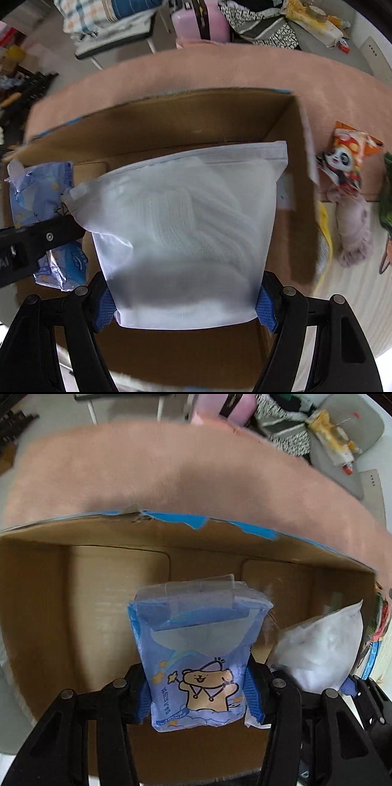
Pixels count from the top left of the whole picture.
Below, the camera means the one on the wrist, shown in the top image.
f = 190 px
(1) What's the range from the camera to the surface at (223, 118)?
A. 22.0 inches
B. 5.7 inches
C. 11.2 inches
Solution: B.
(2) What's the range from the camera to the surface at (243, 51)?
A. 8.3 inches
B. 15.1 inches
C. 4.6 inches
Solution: A.
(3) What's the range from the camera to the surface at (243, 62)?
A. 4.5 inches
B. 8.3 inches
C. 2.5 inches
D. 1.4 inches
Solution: B.
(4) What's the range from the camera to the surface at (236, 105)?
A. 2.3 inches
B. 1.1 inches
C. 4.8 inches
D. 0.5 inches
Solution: C.
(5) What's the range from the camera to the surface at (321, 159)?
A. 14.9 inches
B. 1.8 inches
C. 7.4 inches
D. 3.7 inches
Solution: C.
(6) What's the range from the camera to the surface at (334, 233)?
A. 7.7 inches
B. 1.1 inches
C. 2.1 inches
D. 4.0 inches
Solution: A.
